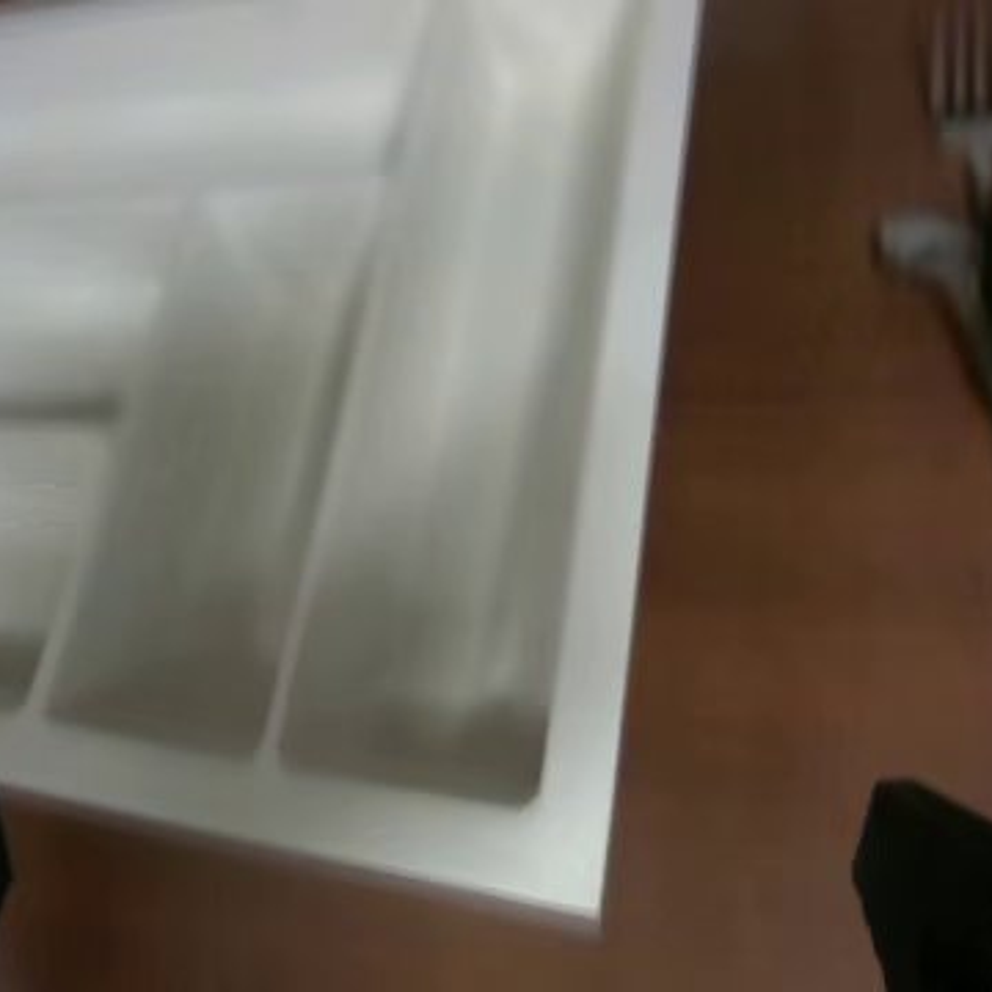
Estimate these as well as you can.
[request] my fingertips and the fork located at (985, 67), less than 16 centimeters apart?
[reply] No
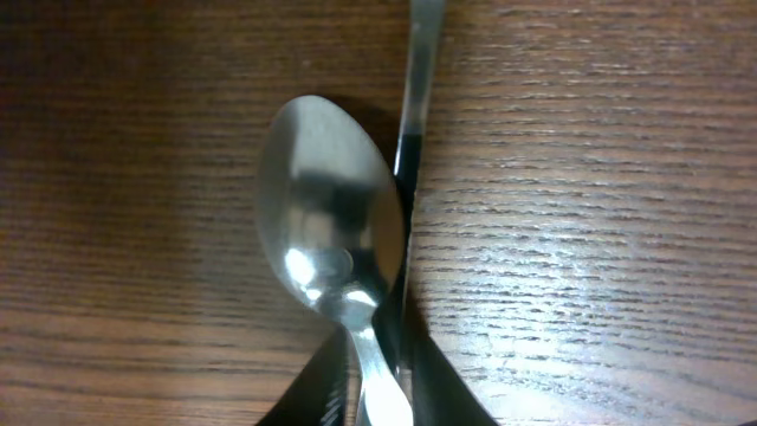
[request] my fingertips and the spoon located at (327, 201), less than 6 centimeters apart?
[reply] Yes
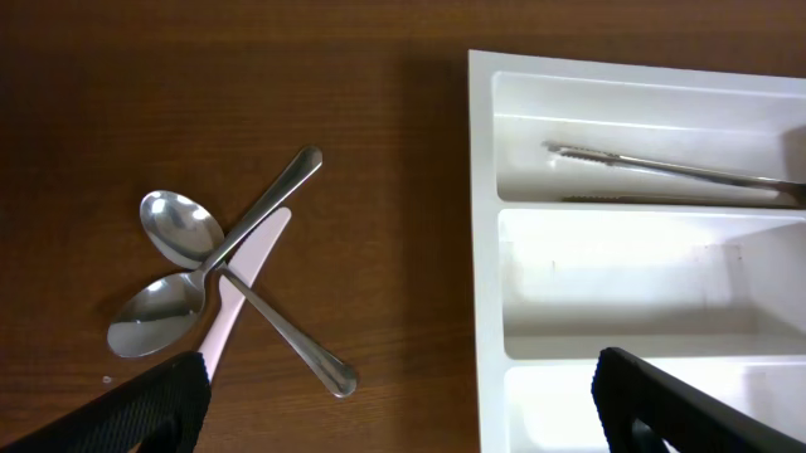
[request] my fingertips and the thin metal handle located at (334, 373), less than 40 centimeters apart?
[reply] Yes
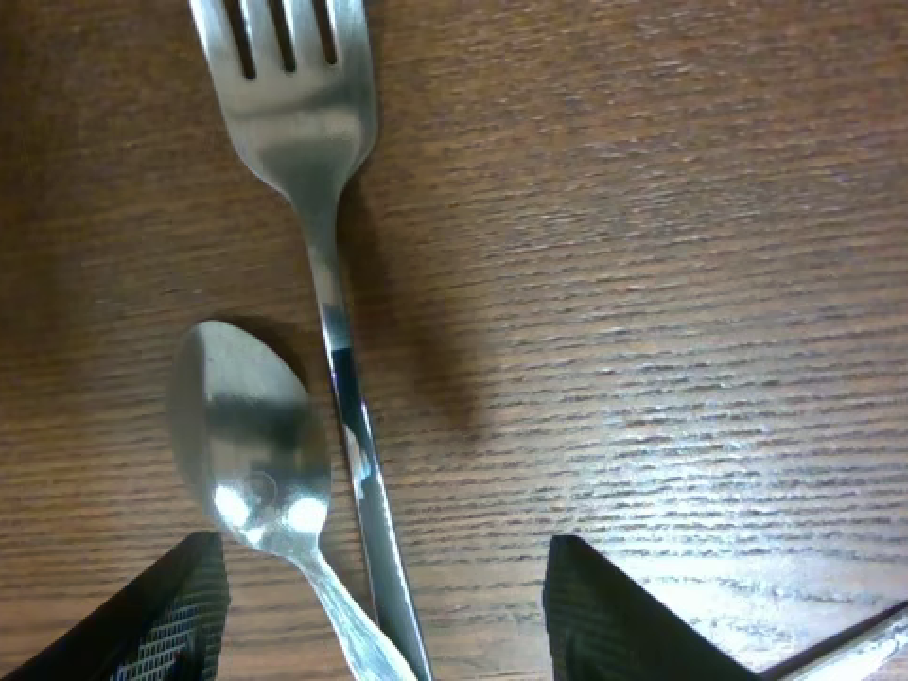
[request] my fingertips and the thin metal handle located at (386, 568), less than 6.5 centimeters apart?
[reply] Yes
